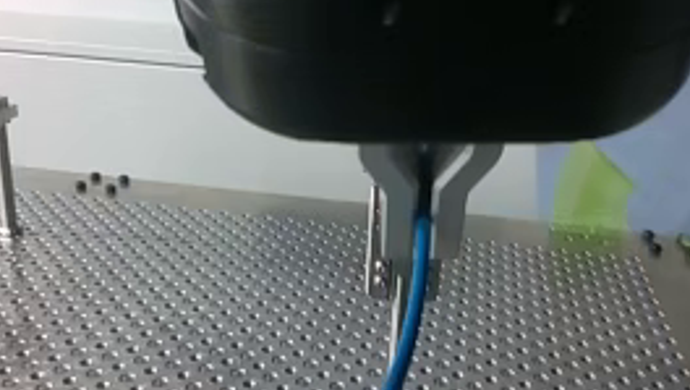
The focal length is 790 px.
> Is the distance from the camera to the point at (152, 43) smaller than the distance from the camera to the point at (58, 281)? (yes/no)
no
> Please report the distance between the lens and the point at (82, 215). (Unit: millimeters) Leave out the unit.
697
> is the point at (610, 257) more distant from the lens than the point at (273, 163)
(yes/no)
no
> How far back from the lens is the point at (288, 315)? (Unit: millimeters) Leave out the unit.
542
